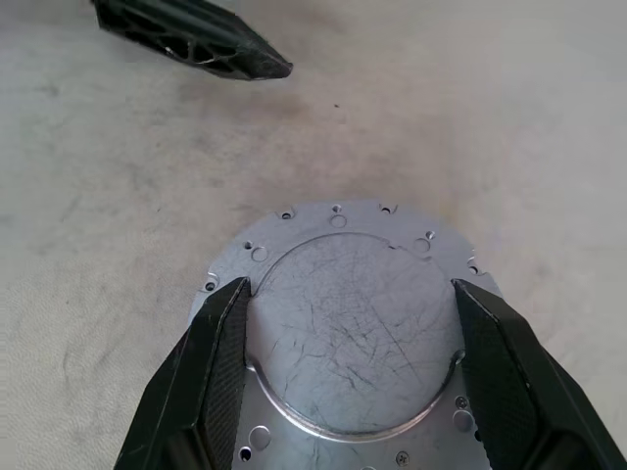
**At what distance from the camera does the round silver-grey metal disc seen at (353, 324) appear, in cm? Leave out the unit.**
9.8

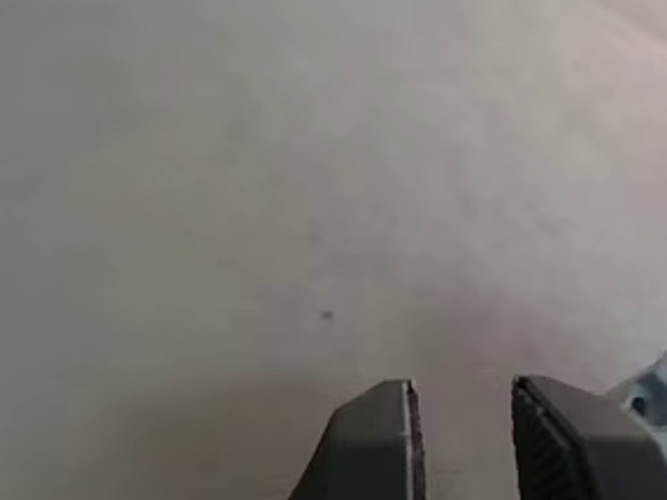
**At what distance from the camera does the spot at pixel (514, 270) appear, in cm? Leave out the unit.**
18.9

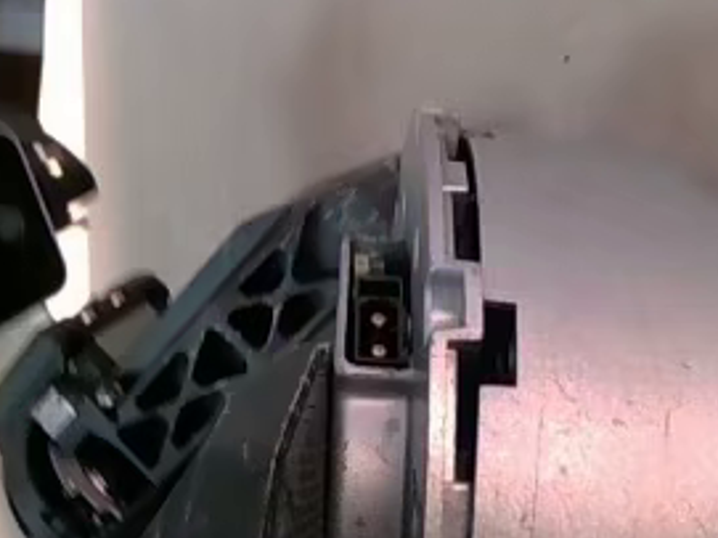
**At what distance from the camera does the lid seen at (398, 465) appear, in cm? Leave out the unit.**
8.7

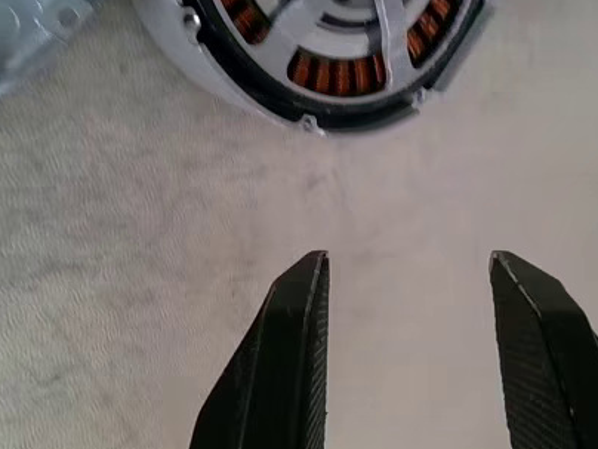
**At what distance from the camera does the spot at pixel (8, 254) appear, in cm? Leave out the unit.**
13.9

